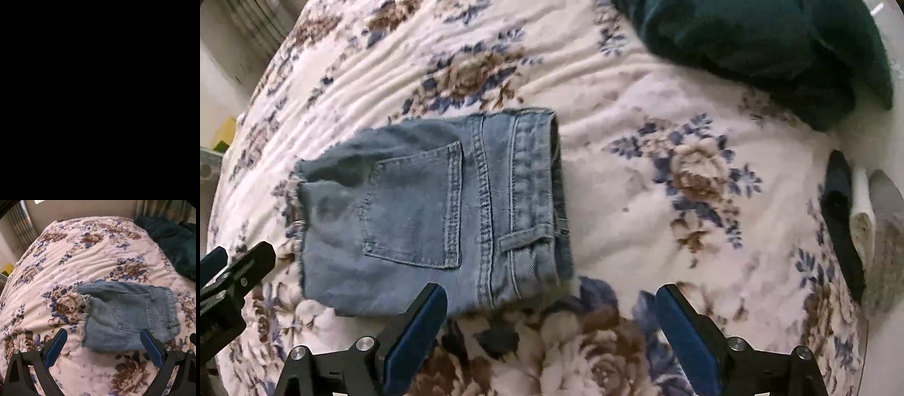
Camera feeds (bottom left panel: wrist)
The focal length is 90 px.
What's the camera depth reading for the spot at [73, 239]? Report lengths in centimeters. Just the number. 54.8
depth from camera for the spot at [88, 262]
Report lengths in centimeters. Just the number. 42.7
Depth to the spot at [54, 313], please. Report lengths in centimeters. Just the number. 32.1
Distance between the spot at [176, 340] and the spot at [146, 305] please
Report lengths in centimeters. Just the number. 22.4
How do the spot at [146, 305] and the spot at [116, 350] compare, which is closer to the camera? spot at [116, 350]
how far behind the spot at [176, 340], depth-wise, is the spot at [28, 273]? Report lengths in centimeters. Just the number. 19.0
